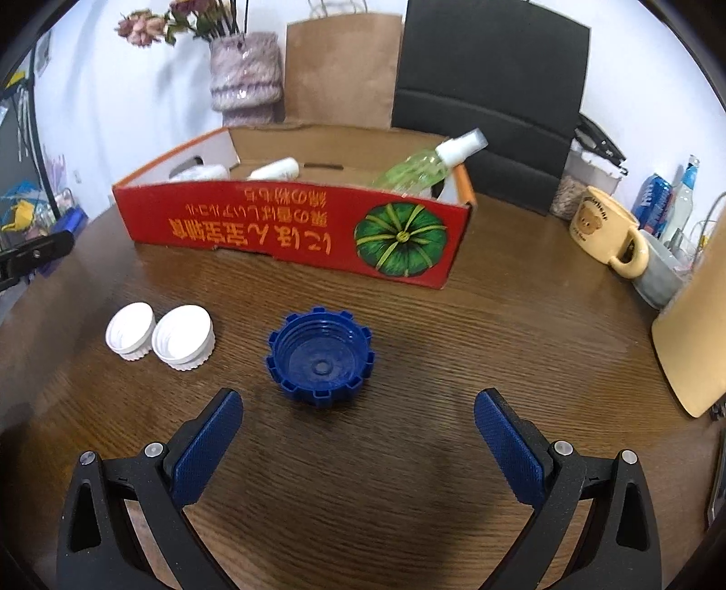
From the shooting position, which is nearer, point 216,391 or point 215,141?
point 216,391

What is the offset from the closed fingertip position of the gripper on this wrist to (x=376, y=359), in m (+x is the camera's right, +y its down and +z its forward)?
(0.009, -0.008, 0.026)

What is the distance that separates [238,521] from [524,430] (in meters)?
0.122

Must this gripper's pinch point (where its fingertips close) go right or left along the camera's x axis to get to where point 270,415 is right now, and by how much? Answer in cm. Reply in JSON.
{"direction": "left", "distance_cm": 4.5}

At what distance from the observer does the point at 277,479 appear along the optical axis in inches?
4.15

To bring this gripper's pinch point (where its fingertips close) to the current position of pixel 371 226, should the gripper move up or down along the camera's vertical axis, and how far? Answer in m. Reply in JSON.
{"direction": "up", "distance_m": 0.087}

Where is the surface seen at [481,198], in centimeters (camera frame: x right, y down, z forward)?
(16.8, -15.0, 33.4)

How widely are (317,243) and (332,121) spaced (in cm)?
31.3

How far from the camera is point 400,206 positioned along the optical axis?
0.500ft

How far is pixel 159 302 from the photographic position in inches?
6.76

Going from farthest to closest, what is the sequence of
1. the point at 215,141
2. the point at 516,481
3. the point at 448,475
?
1. the point at 215,141
2. the point at 448,475
3. the point at 516,481

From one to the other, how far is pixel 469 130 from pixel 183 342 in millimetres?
386

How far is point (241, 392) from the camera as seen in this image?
0.133 m

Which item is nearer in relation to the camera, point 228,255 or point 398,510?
point 398,510

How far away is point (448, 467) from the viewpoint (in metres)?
0.113

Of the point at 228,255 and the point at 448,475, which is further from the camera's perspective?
the point at 228,255

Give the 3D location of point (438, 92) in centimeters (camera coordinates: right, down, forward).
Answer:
(10.2, -27.8, 27.0)

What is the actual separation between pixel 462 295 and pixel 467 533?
156 millimetres

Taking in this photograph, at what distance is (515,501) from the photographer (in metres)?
0.097

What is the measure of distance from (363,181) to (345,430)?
296 millimetres

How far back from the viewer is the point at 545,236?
28.1cm

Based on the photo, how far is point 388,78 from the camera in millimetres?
306

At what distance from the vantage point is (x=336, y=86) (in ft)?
1.080

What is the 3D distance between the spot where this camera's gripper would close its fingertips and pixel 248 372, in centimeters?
6.3

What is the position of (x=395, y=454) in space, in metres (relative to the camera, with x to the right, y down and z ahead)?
(0.017, 0.069, 0.117)

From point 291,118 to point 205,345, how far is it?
44.1cm

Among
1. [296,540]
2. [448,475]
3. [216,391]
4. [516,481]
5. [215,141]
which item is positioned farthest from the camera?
[215,141]
